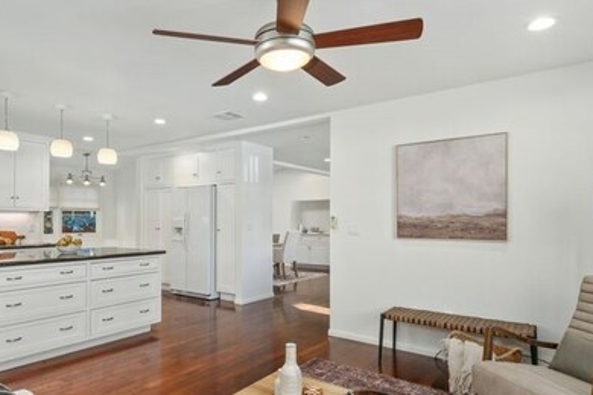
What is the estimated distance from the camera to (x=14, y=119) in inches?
188

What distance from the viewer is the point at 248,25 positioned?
2.56 m

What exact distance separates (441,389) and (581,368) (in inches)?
37.7

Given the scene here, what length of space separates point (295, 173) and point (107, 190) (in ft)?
15.1

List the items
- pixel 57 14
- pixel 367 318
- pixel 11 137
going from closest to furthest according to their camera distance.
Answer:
pixel 57 14 → pixel 11 137 → pixel 367 318

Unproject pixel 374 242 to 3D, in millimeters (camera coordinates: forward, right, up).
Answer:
(4371, 787, -467)

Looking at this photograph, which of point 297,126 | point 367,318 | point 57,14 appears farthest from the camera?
point 297,126

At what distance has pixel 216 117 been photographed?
4.90 meters

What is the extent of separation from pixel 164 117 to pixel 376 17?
3.06 m

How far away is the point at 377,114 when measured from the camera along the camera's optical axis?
4402 millimetres

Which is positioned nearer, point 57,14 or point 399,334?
point 57,14

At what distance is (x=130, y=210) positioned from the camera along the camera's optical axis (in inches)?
335

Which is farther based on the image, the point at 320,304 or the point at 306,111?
the point at 320,304

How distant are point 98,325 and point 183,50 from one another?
2718mm

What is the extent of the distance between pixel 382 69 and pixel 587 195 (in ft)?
6.14

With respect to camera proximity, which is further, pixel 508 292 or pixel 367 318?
pixel 367 318

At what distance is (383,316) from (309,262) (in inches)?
251

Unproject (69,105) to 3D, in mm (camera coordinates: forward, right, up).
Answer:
(4234, -2442, 983)

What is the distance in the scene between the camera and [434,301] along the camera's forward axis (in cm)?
403

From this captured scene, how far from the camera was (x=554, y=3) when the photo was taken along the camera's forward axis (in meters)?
2.50

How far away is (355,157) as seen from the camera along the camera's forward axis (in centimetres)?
452

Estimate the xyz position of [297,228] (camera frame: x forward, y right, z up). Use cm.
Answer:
(1092, -3, -83)

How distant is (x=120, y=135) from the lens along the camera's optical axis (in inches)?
229
